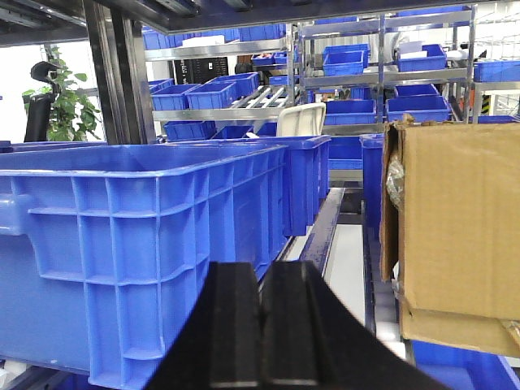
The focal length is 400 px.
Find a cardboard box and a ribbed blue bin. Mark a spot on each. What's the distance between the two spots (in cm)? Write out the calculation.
Cardboard box: at (452, 237), depth ≈ 32.5 cm
Ribbed blue bin: at (112, 231), depth ≈ 26.8 cm
Gap in the image plane ≈ 25.3 cm
Depth gap = 32.5 - 26.8 = 5.7 cm
Straight-line distance = √(gap in the image plane² + depth gap²) = √(25.3² + 5.7²) = 25.9 cm
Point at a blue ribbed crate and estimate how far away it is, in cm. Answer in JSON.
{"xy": [425, 109], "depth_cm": 283.1}
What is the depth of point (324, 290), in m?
0.10
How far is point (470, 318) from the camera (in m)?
0.33
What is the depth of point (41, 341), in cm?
32.4
